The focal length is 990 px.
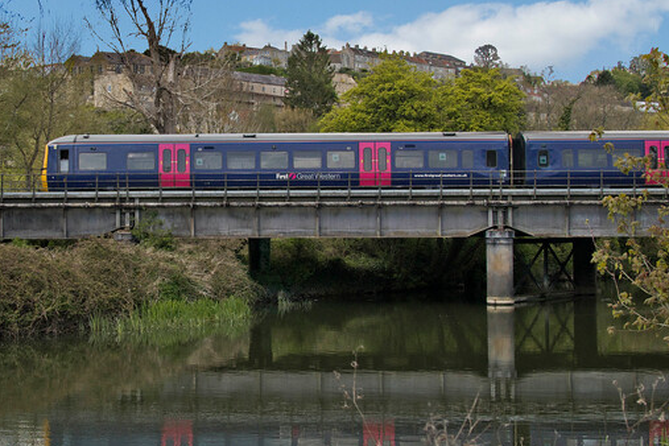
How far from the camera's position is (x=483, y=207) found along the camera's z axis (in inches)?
1322

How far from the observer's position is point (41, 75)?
50.4 meters

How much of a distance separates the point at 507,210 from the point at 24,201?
16.4 meters

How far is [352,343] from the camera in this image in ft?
89.0

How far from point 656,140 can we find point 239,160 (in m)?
14.3

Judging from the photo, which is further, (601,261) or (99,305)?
(99,305)

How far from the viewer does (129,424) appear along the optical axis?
15884 mm

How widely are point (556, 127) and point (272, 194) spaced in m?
37.4

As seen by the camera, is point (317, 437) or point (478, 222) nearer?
point (317, 437)

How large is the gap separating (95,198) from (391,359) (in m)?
13.7

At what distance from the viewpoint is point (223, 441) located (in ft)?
48.7

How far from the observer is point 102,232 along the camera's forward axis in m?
33.4

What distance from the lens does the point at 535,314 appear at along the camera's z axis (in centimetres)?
3445

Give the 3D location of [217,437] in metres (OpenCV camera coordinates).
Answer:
(-1.80, 3.28, 15.11)

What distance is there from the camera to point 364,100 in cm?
5411

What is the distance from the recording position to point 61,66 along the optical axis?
51.6 meters

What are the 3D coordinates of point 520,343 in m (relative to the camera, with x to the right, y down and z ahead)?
(5.04, 3.27, 27.26)

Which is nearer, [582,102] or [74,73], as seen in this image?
[74,73]

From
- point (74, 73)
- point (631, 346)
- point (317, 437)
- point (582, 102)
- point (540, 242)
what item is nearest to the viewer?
point (317, 437)

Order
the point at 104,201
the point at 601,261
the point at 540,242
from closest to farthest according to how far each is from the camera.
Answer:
the point at 601,261
the point at 104,201
the point at 540,242

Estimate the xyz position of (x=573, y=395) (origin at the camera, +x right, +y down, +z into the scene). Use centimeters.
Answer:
(458, 330, 1937)

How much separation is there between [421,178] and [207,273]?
852 centimetres

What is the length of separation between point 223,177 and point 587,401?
64.0 ft
